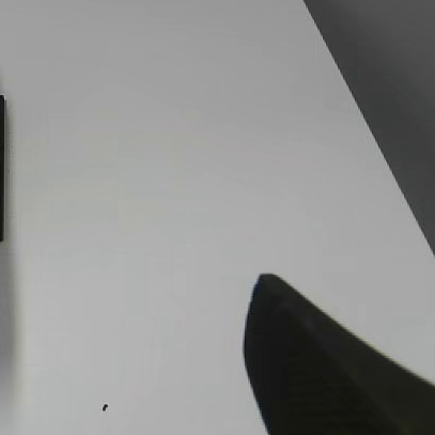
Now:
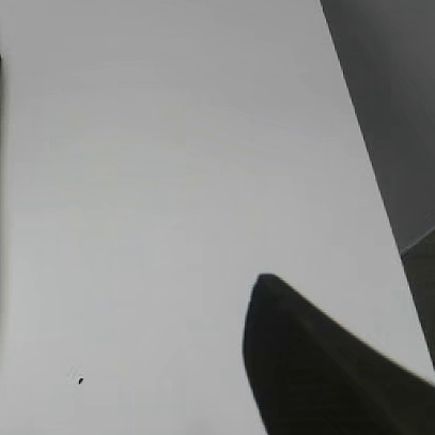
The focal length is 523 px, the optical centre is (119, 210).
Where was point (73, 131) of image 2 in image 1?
[79, 160]
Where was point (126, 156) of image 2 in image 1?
[134, 178]
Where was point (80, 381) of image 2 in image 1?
[104, 407]
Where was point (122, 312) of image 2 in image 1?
[143, 332]
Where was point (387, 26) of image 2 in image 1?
[383, 35]
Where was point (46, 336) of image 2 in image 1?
[66, 363]
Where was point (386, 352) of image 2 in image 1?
[432, 349]
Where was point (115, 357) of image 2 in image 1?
[140, 379]
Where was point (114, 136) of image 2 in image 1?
[121, 160]
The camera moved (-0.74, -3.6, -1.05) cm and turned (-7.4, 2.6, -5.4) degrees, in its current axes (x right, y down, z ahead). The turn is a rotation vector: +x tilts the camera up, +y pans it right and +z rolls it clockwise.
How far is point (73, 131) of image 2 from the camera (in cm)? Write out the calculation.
Match in image 1: (79, 160)
Lens distortion: small
Without the rotation = (79, 160) rotated by (7.4, -2.6, 5.4) degrees = (62, 85)
Shift in y = 85 - 131 = -46 px
Pixels from centre = 85 - 210 = -125 px
Depth = (focal length · move down - pixels from centre · move ahead) / shift = (523 · (-3.6) - (-125) · (-1.05)) / (-46) = (-1882.8 - 131.25) / (-46) = -2014.05 / (-46) = 43.8 cm
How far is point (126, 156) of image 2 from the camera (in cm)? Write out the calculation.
Match in image 1: (134, 178)
Lens distortion: small
Without the rotation = (134, 178) rotated by (7.4, -2.6, 5.4) degrees = (117, 110)
Shift in y = 110 - 156 = -46 px
Pixels from centre = 110 - 210 = -100 px
Depth = (focal length · move down - pixels from centre · move ahead) / shift = (523 · (-3.6) - (-100) · (-1.05)) / (-46) = (-1882.8 - 105) / (-46) = -1987.8 / (-46) = 43.2 cm
